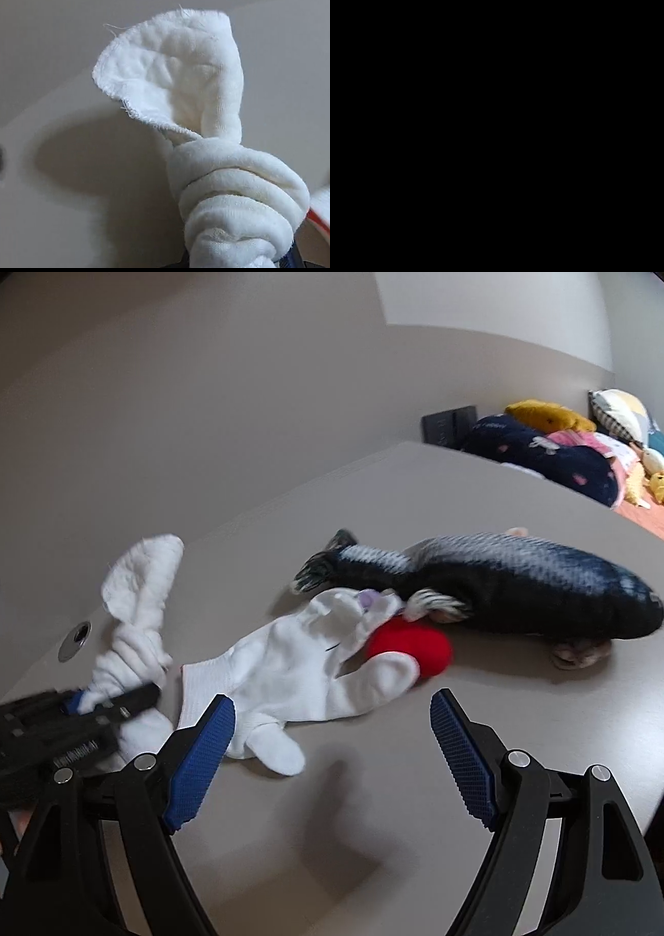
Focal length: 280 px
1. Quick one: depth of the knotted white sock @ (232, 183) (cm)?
~9.4cm
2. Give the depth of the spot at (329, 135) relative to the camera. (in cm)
~17.1cm
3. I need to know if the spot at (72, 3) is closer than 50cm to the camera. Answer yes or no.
Yes
